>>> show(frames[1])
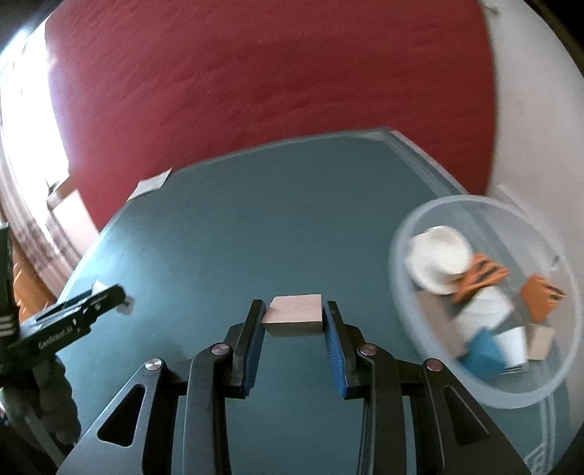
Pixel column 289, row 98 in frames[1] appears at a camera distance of 19.5 inches.
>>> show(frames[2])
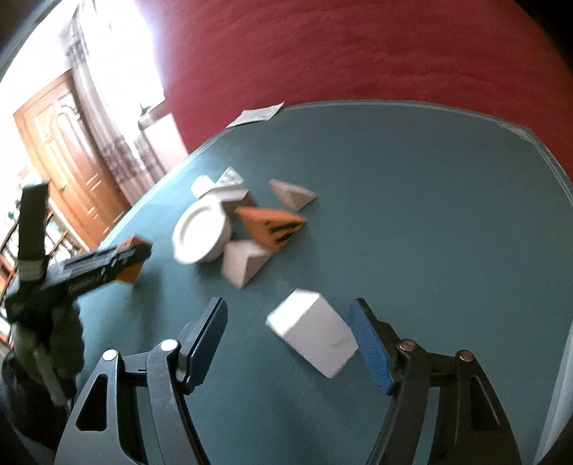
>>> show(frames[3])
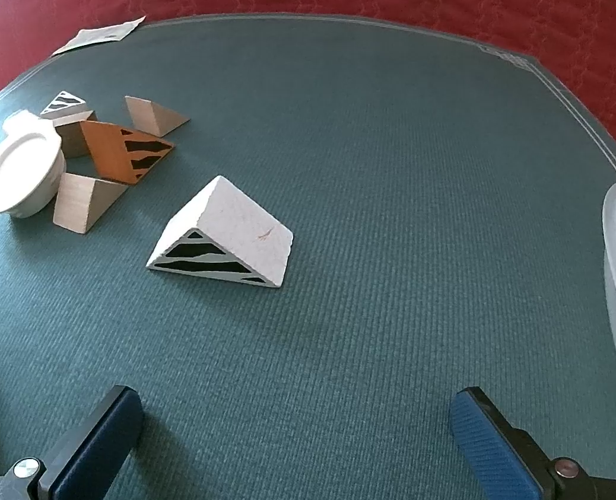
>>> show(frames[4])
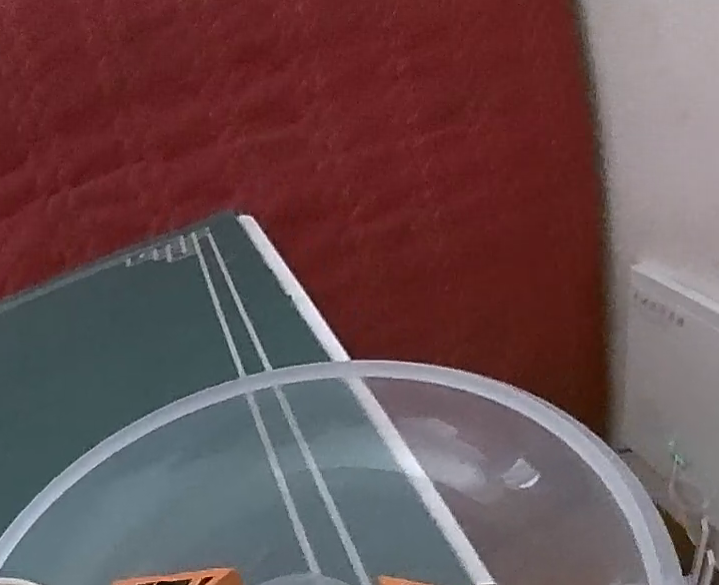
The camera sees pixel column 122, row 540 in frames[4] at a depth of 8.1 inches.
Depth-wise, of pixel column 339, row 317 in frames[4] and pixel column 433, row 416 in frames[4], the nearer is pixel column 433, row 416 in frames[4].
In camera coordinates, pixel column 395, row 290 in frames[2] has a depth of 5.0 inches.
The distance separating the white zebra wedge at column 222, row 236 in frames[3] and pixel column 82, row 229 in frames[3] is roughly 3.3 inches.
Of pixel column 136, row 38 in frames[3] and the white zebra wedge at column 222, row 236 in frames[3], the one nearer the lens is the white zebra wedge at column 222, row 236 in frames[3].
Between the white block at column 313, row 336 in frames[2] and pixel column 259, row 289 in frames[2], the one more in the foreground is the white block at column 313, row 336 in frames[2].
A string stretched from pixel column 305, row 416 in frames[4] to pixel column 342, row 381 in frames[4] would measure 0.8 inches.
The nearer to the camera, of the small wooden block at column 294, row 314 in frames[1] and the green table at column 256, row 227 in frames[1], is the small wooden block.
